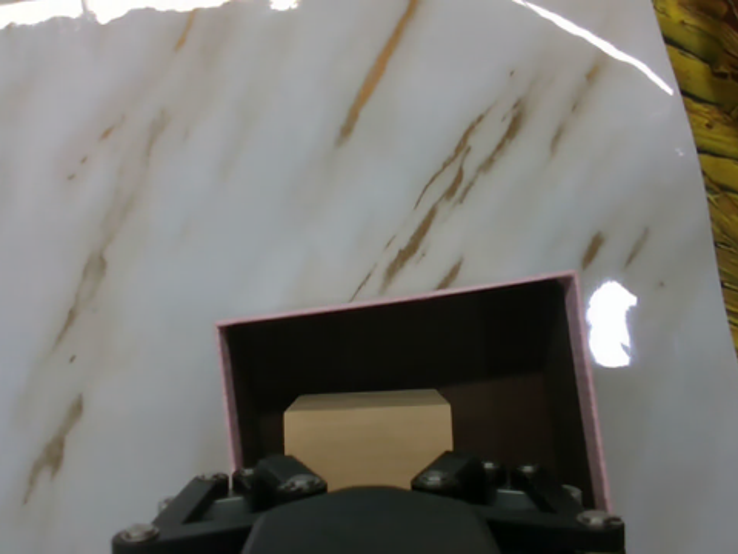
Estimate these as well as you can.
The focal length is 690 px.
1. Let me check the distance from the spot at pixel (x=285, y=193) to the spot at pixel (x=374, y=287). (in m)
about 0.064 metres
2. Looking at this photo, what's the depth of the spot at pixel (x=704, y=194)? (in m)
about 0.343 metres
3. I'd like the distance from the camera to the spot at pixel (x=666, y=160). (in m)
about 0.345 metres
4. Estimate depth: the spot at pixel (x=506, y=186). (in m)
about 0.345 metres
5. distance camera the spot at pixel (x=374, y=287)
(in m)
about 0.342 metres
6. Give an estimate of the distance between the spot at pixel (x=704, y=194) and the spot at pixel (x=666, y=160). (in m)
about 0.025 metres
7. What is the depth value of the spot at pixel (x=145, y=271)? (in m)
about 0.341 metres
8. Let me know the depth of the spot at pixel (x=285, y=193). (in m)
about 0.344 metres
